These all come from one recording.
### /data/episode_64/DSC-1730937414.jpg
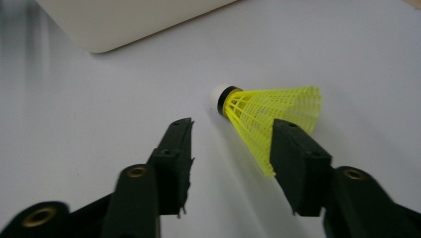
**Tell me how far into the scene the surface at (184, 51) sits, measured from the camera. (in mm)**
235 mm

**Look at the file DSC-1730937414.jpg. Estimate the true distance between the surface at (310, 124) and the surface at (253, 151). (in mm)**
57 mm

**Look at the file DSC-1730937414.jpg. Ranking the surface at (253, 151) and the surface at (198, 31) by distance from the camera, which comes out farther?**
The surface at (198, 31)

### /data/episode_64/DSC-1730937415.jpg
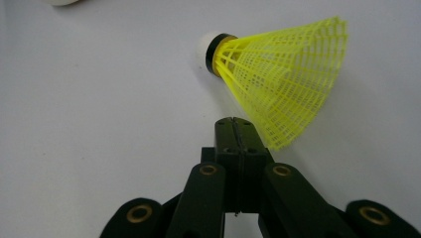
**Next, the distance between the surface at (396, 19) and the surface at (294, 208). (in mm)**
161 mm

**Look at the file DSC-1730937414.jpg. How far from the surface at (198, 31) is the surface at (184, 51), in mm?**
35 mm

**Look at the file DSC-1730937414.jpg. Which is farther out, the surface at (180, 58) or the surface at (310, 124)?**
The surface at (180, 58)

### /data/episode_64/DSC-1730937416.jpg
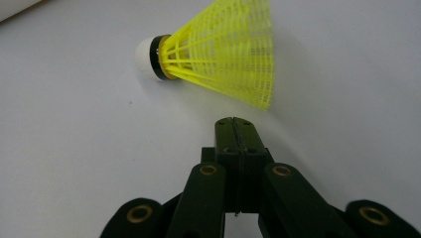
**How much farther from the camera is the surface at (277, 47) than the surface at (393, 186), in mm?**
35 mm

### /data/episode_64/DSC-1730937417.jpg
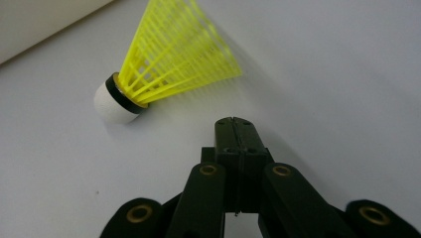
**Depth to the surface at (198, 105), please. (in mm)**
138 mm

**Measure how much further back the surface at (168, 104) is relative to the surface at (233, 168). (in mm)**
63 mm

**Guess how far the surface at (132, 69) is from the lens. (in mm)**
134 mm

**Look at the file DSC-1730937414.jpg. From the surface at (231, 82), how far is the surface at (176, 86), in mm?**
54 mm

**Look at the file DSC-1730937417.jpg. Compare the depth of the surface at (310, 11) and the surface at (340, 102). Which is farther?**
The surface at (310, 11)

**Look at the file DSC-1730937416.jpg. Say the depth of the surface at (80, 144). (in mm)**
137 mm

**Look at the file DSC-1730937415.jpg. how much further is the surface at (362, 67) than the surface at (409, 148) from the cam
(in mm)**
21 mm

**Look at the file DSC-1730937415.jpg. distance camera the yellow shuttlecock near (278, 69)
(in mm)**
84 mm

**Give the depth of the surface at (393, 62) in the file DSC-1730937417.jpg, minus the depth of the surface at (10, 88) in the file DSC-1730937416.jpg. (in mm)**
-25 mm

